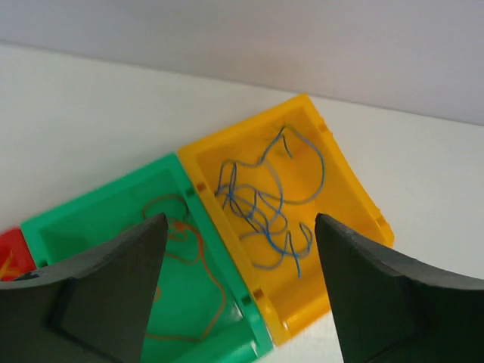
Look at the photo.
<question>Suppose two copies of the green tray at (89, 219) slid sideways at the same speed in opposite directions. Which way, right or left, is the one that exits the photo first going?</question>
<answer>left</answer>
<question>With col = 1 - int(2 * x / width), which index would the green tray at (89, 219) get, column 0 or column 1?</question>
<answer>column 1</answer>
